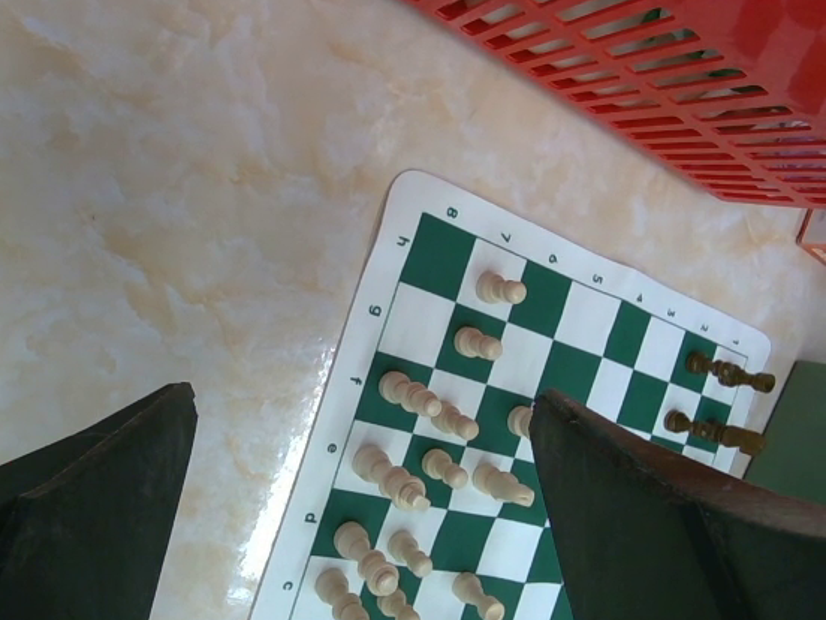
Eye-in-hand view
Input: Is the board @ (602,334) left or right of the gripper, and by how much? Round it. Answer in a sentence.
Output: The left/right displacement of the board @ (602,334) relative to the tool tip is 15 centimeters right.
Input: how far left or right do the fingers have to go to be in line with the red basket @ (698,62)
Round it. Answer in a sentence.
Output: Measured left/right from the fingertips, the red basket @ (698,62) sits 13 centimeters right.
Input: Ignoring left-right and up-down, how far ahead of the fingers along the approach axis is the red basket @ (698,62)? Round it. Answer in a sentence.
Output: Moving straight along its axis, the tool tip reaches the level of the red basket @ (698,62) after 15 centimeters.
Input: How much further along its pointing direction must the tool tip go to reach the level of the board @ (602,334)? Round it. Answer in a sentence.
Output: Along the gripper's pointing direction, the board @ (602,334) lies ahead of the fingertips by 15 centimeters.
